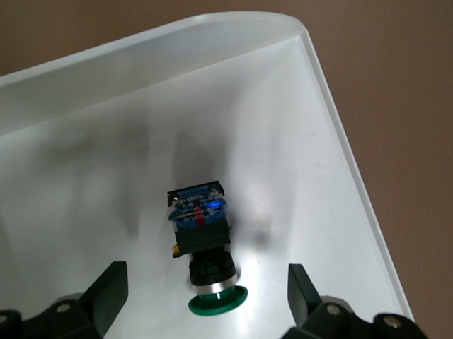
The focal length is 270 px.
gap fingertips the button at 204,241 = 1.7 centimeters.
